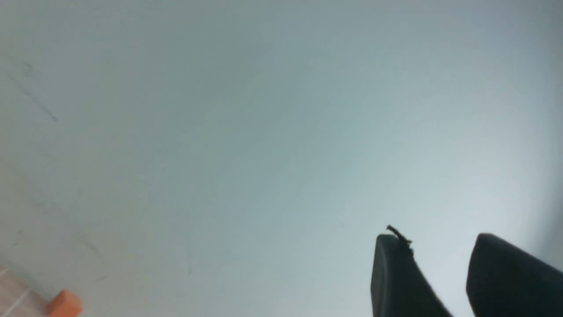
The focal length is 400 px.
The depth at point <492, 94> is 24.1 inches.
Looking at point <51, 179> and point <301, 234>, the one further back is point <301, 234>.
The depth of point <178, 242> is 23.3 inches.
Behind point <208, 193>, at a greater camera distance, sits point <539, 238>, by 5.0 inches.
